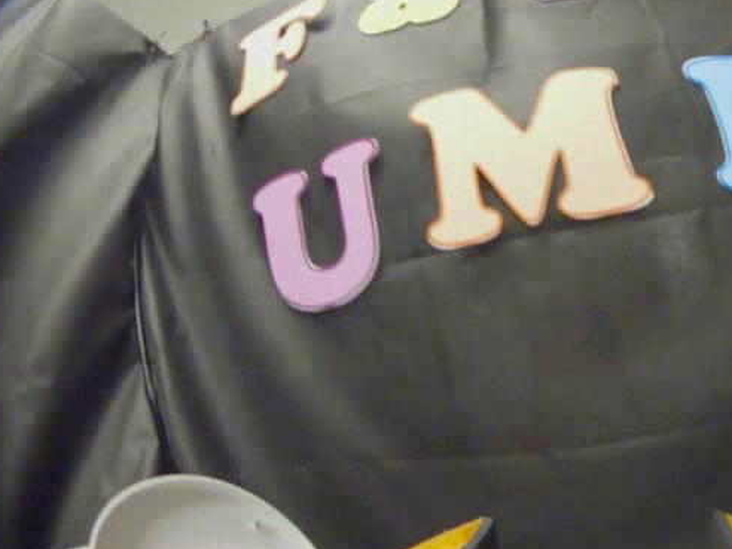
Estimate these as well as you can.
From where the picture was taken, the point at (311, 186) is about 89.8 centimeters away.
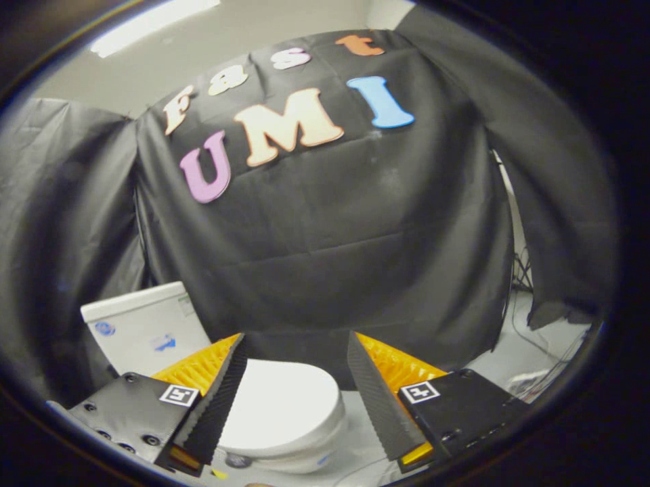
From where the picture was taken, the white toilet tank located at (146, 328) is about 39.3 centimeters away.
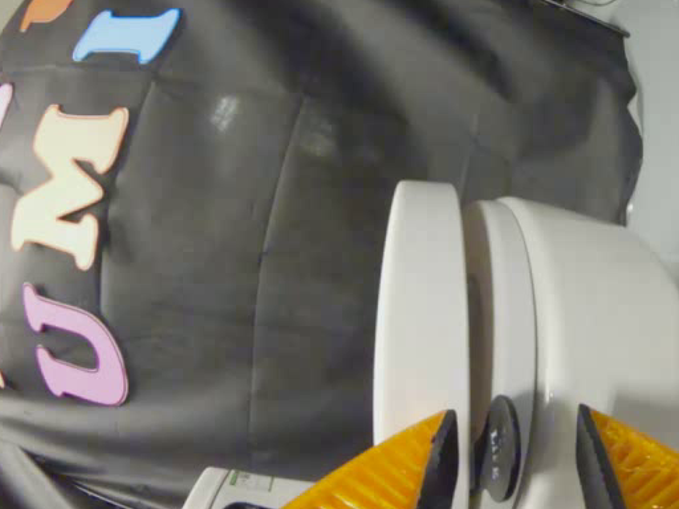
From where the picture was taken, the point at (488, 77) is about 74.4 centimeters away.
